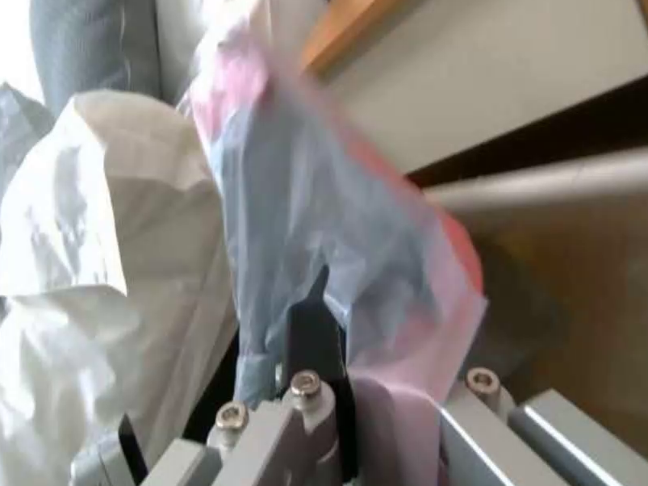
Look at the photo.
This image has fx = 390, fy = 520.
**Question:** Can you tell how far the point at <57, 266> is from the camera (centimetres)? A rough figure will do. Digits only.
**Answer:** 41

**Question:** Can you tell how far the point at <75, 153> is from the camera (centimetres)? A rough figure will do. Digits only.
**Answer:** 37

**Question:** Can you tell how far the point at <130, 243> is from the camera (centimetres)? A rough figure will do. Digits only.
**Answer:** 45

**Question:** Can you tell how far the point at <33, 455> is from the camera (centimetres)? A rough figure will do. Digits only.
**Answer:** 40

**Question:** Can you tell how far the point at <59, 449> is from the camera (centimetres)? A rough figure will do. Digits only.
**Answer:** 41

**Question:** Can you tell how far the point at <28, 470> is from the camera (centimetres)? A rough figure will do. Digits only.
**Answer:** 39

